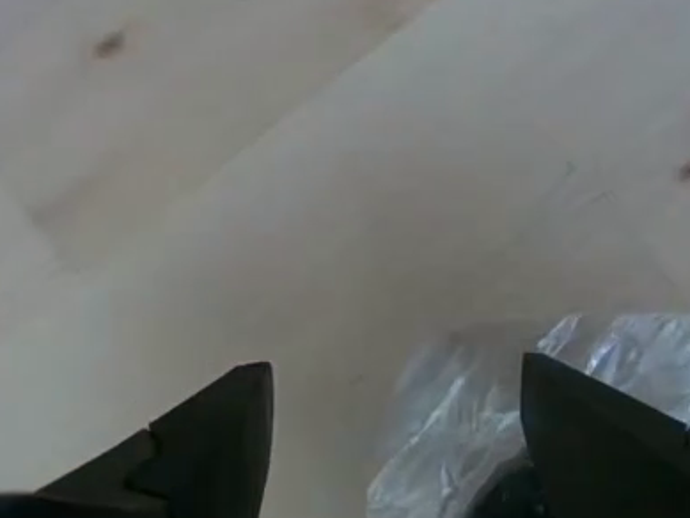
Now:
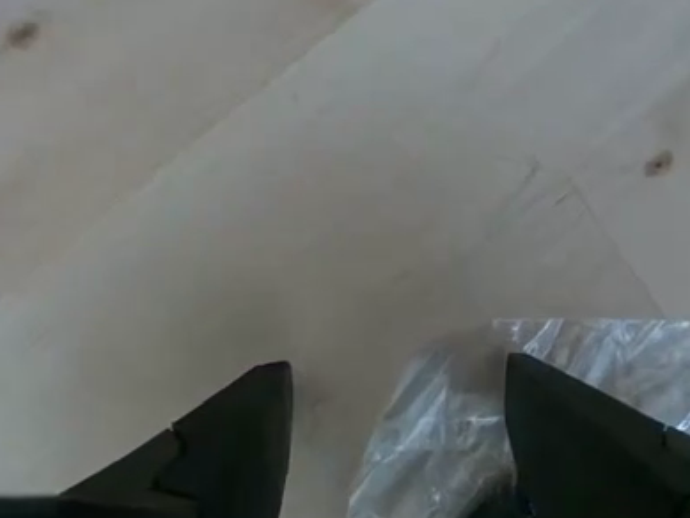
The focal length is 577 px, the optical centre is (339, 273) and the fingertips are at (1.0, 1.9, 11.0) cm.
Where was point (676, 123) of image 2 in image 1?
out of view
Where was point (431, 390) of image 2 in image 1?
[442, 382]
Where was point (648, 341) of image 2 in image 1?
[665, 333]
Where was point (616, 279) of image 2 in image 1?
[639, 275]
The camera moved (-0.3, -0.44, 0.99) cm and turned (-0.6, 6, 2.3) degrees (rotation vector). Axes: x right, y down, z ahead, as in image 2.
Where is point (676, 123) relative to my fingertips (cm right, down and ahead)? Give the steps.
Same point in image 1: out of view, so can't triangulate
Depth ≈ 10.5 cm
Right of the camera = (x - centre x) * depth / focal length = (676 - 339) * 10.5 / 577 = 6.1 cm
Down from the camera = (y - centre y) * depth / focal length = (123 - 273) * 10.5 / 577 = -2.7 cm
From the fingertips = (right, down, depth) - fingertips = (6.1, -2.7, 10.5) - (1.0, 1.9, 11.0) = (5.1, -4.6, -0.5) cm
If I closed now, would that point be between the fingertips? no
